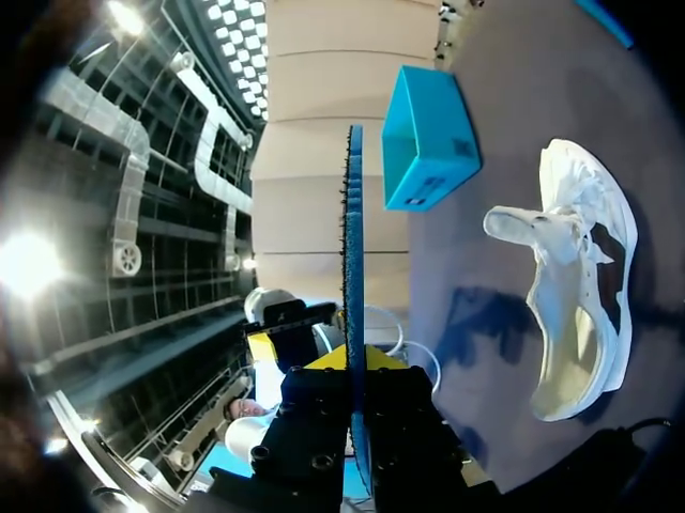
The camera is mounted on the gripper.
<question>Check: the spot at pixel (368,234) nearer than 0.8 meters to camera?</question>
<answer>Nope.</answer>
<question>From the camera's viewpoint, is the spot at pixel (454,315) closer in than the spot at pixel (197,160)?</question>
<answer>Yep.</answer>
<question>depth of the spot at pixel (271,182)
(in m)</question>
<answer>1.79 meters.</answer>
